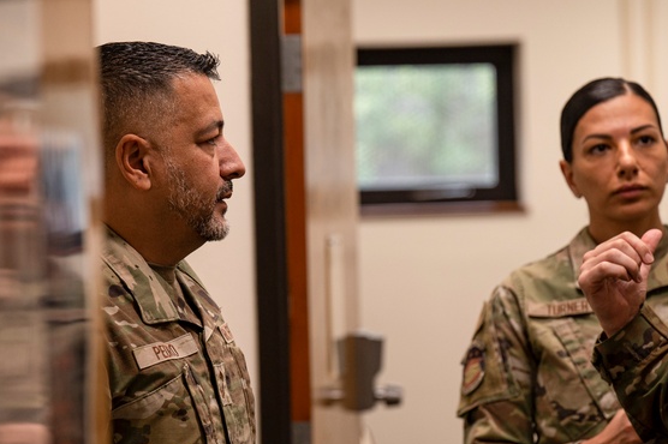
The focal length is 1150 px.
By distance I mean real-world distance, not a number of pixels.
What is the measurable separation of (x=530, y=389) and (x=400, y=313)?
148 inches

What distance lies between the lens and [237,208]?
2570mm

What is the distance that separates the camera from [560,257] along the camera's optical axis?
7.39 ft

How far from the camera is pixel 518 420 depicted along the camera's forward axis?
6.99ft

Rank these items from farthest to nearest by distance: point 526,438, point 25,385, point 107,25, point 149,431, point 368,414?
point 368,414 > point 107,25 > point 526,438 > point 149,431 > point 25,385

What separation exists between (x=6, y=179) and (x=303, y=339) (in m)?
2.02

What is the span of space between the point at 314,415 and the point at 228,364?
3.24 ft

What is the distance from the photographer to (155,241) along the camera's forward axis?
5.54 ft

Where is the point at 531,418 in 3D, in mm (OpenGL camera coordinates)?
(372, -370, -2153)

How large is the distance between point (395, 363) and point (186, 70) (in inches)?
170

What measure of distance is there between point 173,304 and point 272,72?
103cm

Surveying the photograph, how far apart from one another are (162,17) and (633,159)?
1092 mm

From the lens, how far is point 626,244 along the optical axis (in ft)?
5.46

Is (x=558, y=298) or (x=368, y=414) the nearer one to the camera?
(x=558, y=298)

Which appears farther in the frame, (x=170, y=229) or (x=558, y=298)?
(x=558, y=298)

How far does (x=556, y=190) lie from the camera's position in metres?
5.87

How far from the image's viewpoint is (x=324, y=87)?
291 centimetres

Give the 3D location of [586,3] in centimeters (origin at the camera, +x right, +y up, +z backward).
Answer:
(131, 113, -591)

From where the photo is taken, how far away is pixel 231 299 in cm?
258

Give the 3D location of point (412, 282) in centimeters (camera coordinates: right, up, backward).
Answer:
(41, -31, -590)

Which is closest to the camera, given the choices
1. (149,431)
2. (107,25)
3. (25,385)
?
(25,385)

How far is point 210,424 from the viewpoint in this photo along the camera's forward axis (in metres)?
1.56

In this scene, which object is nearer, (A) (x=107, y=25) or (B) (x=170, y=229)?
(B) (x=170, y=229)
